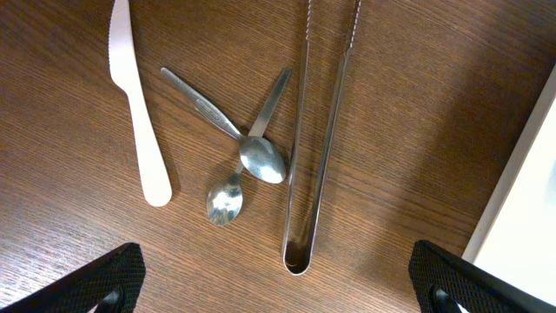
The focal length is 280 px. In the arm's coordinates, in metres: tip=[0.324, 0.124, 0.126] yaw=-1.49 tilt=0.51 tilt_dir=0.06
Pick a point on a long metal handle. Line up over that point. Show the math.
Long metal handle: at (203, 104)
Spot straight below the gripper: (275, 207)
Error right in the image: about -0.059 m
Error up in the image: about 0.083 m
Image right, in the arm's axes = (cos(yaw), sin(yaw)) = (cos(-1.49), sin(-1.49)) = (0.081, -0.997)
Image up, in the arm's axes = (-sin(yaw), cos(yaw)) = (0.997, 0.081)
Move = error right * image right + error up * image up = -0.059 * (0.081, -0.997) + 0.083 * (0.997, 0.081) = (0.078, 0.066) m
Target = tip + move = (0.324, 0.124) + (0.078, 0.066) = (0.402, 0.190) m
Distance to move = sqrt(0.078^2 + 0.066^2) = 0.102 m
Lined up before moving (within 0.02 m)? 0.102 >= 0.02, so no
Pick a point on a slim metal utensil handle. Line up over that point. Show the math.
Slim metal utensil handle: at (298, 269)
Spot straight below the gripper: (275, 207)
Error right in the image: about 0.019 m
Error up in the image: about -0.050 m
Image right, in the arm's axes = (cos(yaw), sin(yaw)) = (cos(-1.49), sin(-1.49)) = (0.081, -0.997)
Image up, in the arm's axes = (-sin(yaw), cos(yaw)) = (0.997, 0.081)
Move = error right * image right + error up * image up = 0.019 * (0.081, -0.997) + (-0.050) * (0.997, 0.081) = (-0.048, -0.023) m
Target = tip + move = (0.324, 0.124) + (-0.048, -0.023) = (0.276, 0.101) m
Distance to move = sqrt((-0.048)^2 + (-0.023)^2) = 0.053 m
Lined up before moving (within 0.02 m)? 0.053 >= 0.02, so no
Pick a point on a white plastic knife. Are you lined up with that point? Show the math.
White plastic knife: at (155, 182)
Spot straight below the gripper: (275, 207)
Error right in the image: about -0.097 m
Error up in the image: about 0.021 m
Image right, in the arm's axes = (cos(yaw), sin(yaw)) = (cos(-1.49), sin(-1.49)) = (0.081, -0.997)
Image up, in the arm's axes = (-sin(yaw), cos(yaw)) = (0.997, 0.081)
Move = error right * image right + error up * image up = -0.097 * (0.081, -0.997) + 0.021 * (0.997, 0.081) = (0.013, 0.098) m
Target = tip + move = (0.324, 0.124) + (0.013, 0.098) = (0.337, 0.222) m
Distance to move = sqrt(0.013^2 + 0.098^2) = 0.099 m
Lined up (within 0.02 m)? 0.099 >= 0.02, so no
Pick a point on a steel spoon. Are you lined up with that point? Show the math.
Steel spoon: at (261, 157)
Spot straight below the gripper: (275, 207)
Error right in the image: about -0.011 m
Error up in the image: about 0.040 m
Image right, in the arm's axes = (cos(yaw), sin(yaw)) = (cos(-1.49), sin(-1.49)) = (0.081, -0.997)
Image up, in the arm's axes = (-sin(yaw), cos(yaw)) = (0.997, 0.081)
Move = error right * image right + error up * image up = -0.011 * (0.081, -0.997) + 0.040 * (0.997, 0.081) = (0.039, 0.014) m
Target = tip + move = (0.324, 0.124) + (0.039, 0.014) = (0.363, 0.138) m
Distance to move = sqrt(0.039^2 + 0.014^2) = 0.041 m
Lined up (within 0.02 m)? 0.041 >= 0.02, so no
